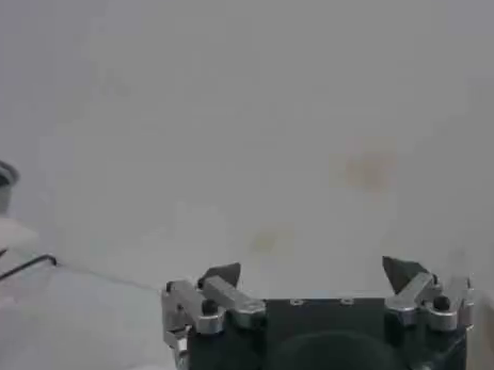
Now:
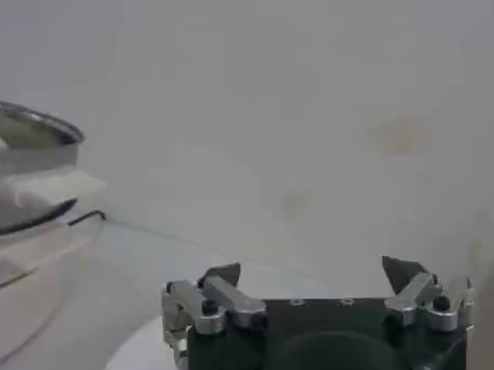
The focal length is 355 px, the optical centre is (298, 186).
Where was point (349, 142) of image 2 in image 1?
[319, 179]
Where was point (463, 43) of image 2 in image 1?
[430, 80]
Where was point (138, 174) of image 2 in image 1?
[94, 215]
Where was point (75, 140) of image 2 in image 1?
[7, 181]
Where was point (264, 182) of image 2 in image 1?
[230, 222]
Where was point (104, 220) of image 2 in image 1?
[54, 265]
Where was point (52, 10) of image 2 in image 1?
[7, 43]
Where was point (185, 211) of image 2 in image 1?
[145, 255]
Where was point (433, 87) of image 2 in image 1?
[403, 123]
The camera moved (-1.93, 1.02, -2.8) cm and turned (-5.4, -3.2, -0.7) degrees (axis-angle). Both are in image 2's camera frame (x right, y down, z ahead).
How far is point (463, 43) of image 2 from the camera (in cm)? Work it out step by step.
In image 1: (430, 80)
Lens distortion: small
With the camera's turn undone = (430, 80) rotated by (5.4, 3.2, 0.7) degrees = (460, 41)
Disparity in x = 460 − 463 = -3 px, too small to triangulate
Depth by eye ≈ 57.6 cm
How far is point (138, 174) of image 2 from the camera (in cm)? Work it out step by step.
In image 1: (94, 215)
Lens distortion: small
With the camera's turn undone = (94, 215) rotated by (5.4, 3.2, 0.7) degrees = (120, 179)
Disparity in x = 120 − 138 = -18 px
Pixels from centre = 120 − 298 = -178 px
Depth = (focal length × move right − pixels from centre × move ahead) / disparity = (355 × (-1.93) − (-178) × (-2.8)) / (-18) = (-685.15 − 498.4) / (-18) = -1183.55 / (-18) = 65.8 cm
